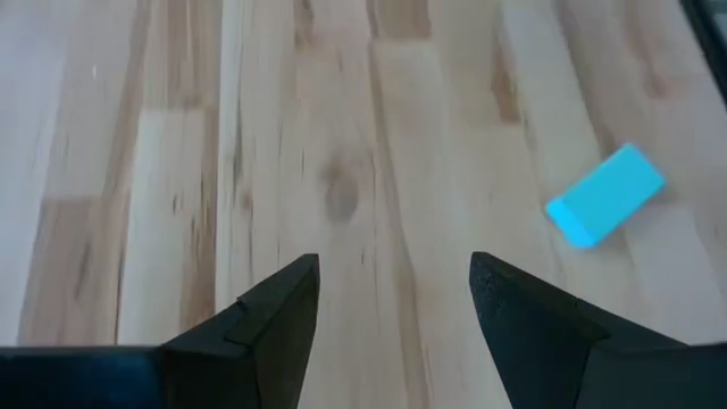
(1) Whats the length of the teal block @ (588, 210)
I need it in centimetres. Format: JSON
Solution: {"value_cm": 6.3}
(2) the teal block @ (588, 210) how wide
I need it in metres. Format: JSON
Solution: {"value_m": 0.029}
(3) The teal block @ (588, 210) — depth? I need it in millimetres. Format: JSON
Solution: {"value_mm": 191}
